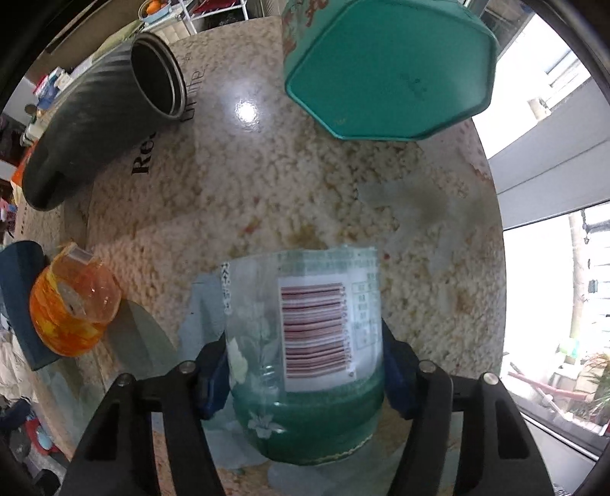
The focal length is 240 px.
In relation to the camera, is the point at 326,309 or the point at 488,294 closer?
the point at 326,309

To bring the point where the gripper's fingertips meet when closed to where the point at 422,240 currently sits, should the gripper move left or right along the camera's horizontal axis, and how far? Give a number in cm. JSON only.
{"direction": "right", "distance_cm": 6.3}

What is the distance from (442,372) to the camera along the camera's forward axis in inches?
2.68

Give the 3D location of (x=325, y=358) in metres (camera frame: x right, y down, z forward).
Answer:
(0.005, 0.028, 0.064)

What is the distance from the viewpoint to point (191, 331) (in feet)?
0.39

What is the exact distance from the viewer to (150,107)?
8.4 cm

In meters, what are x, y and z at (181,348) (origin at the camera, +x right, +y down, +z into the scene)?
(-0.075, 0.052, 0.118)

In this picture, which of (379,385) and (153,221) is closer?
(379,385)

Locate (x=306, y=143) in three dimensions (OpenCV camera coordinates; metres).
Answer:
(-0.001, -0.067, 0.124)

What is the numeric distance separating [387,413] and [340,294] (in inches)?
4.01

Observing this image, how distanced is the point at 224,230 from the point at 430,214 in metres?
0.12

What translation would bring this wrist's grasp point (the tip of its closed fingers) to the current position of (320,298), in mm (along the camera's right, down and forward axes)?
(2, -26, -65)

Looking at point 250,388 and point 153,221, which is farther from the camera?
point 153,221

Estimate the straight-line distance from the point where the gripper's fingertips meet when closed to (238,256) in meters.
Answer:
0.05

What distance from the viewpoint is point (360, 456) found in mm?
111

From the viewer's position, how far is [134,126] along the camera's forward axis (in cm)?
9.1

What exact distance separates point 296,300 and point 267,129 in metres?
0.11

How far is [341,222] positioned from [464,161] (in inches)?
3.94

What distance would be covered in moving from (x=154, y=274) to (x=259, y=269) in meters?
0.10

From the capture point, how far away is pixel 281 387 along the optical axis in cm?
6.2

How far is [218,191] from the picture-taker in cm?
12.3

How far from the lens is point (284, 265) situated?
0.06 metres

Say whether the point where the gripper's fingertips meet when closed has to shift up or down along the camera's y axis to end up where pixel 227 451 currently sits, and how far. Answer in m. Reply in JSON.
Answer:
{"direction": "down", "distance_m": 0.095}

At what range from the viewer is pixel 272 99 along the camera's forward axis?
12.6 centimetres

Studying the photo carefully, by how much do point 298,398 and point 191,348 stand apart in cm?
8.7
